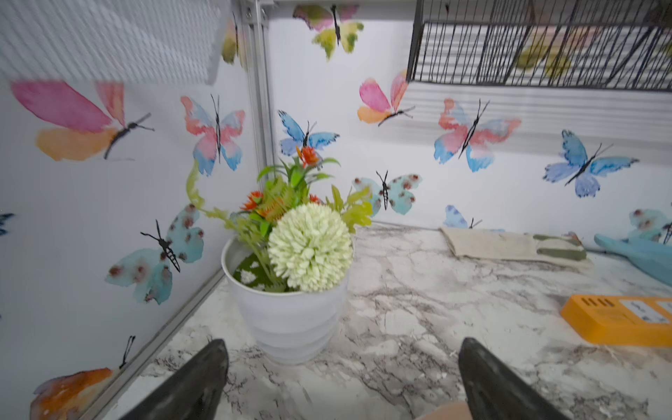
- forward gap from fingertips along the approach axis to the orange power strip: 0.137 m
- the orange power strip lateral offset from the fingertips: 0.328 m to the right
